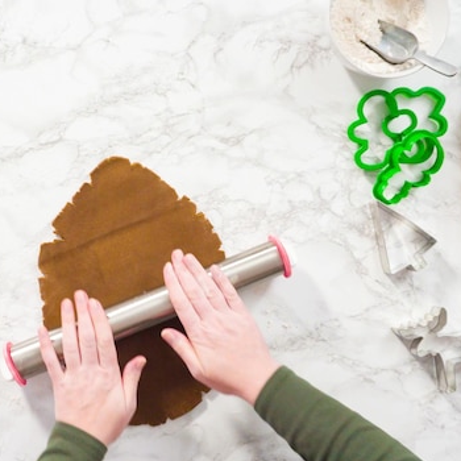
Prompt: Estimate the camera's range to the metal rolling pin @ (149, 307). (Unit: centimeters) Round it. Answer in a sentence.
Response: The camera is separated from the metal rolling pin @ (149, 307) by 92 cm.

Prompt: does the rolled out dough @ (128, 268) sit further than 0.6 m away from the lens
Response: Yes.

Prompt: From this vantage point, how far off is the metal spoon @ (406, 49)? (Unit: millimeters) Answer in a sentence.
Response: The metal spoon @ (406, 49) lies at roughly 924 mm from the camera.

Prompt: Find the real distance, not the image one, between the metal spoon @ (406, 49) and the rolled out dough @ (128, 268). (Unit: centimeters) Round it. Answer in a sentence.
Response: The rolled out dough @ (128, 268) lies at a distance from the metal spoon @ (406, 49) of about 40 cm.

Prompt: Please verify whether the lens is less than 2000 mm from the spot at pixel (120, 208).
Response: Yes.

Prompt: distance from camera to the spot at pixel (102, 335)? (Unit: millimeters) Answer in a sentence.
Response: The spot at pixel (102, 335) appears at a camera distance of 906 mm.

